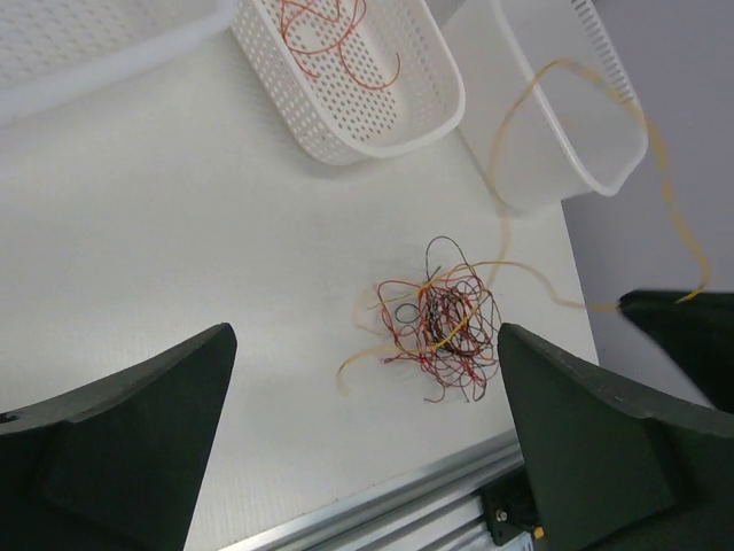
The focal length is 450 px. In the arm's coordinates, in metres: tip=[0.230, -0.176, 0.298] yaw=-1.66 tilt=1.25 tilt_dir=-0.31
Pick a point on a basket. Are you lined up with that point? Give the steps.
Basket: pixel (340, 137)
Going straight down, the gripper lands at: (169, 392)
Gap right in the image ≈ 0.105 m
Gap up in the image ≈ 0.235 m
Image right, in the arm's axes = (cos(yaw), sin(yaw)) = (cos(-1.66), sin(-1.66)) = (-0.089, -0.996)
Image up, in the arm's axes = (-sin(yaw), cos(yaw)) = (0.996, -0.089)
Move = gap right * image right + gap up * image up = 0.105 * (-0.089, -0.996) + 0.235 * (0.996, -0.089) = (0.225, -0.125) m
New position = tip + move = (0.230, -0.176) + (0.225, -0.125) = (0.455, -0.301) m
Length of the move = sqrt(0.225^2 + (-0.125)^2) = 0.257 m
Lined up (within 0.02 m)? 0.257 >= 0.02, so no
